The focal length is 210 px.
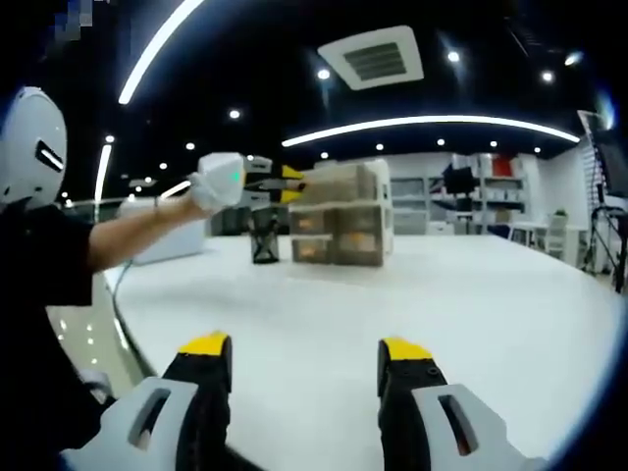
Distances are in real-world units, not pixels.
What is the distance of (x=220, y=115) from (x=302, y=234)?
3.560 meters

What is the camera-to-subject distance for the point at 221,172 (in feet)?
0.806

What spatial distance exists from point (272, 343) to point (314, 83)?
3.198m

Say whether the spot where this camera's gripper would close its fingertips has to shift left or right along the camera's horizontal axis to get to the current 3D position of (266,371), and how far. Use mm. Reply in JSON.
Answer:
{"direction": "left", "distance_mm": 45}

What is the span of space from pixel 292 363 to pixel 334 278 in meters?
0.245

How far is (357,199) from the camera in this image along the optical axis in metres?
0.420

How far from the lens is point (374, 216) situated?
1.339 ft

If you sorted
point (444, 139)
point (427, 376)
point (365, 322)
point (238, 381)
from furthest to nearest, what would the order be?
point (444, 139) → point (365, 322) → point (238, 381) → point (427, 376)

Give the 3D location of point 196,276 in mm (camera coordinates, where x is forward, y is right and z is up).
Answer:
(465, -280, -85)

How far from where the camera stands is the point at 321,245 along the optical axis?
479 mm

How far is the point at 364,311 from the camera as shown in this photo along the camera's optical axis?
0.245 meters

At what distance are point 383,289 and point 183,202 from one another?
1.159 ft

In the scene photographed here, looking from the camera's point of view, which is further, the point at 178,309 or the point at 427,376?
the point at 178,309

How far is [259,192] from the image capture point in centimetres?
33.8

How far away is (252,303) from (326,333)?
0.135 m

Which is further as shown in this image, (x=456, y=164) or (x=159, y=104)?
(x=456, y=164)

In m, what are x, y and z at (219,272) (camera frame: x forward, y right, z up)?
(0.497, -0.228, -0.077)

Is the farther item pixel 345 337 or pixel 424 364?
pixel 345 337

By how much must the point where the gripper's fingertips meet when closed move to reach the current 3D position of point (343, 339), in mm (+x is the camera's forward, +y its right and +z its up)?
(61, 24, -40)

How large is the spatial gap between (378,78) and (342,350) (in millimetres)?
2651

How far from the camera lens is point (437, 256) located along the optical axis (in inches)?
19.77

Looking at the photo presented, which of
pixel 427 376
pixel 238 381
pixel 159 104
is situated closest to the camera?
pixel 427 376

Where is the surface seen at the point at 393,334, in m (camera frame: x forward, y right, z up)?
(0.183, 0.087, -0.093)

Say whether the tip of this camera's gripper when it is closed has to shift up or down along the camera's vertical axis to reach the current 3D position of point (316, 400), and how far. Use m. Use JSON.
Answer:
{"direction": "down", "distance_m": 0.051}

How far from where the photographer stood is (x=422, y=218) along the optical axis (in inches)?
76.77

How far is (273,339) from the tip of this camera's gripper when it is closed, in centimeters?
9.3

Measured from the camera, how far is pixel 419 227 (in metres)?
1.985
